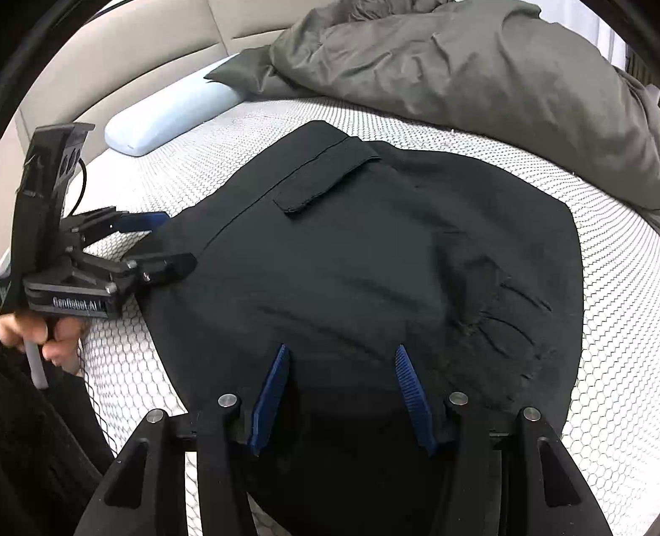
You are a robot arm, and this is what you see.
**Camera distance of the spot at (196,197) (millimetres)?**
289

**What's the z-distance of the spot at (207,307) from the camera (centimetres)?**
15.9

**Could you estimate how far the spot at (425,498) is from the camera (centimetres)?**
7.9

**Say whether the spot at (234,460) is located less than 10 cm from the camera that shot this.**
Yes.

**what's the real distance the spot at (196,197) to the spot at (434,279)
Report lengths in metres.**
0.289

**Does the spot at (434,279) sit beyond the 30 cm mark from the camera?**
No.

